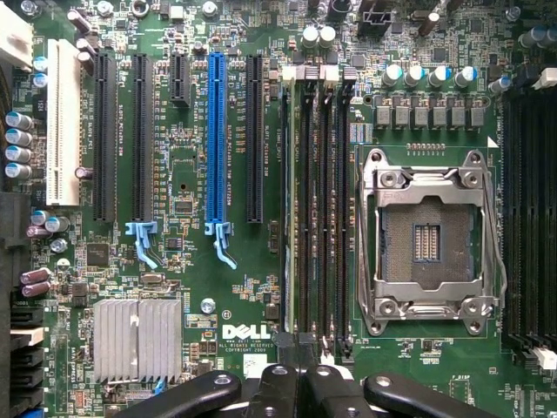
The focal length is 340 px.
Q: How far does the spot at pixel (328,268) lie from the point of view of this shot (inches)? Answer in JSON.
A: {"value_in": 7.4}
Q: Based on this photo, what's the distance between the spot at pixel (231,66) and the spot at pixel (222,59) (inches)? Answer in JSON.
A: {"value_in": 0.4}
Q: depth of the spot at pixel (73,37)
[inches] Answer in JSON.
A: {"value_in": 7.5}
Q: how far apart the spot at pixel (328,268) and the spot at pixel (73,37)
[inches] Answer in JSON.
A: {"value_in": 7.6}
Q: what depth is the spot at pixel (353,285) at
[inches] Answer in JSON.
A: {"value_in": 7.4}
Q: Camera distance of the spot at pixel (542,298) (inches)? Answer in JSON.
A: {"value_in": 7.5}
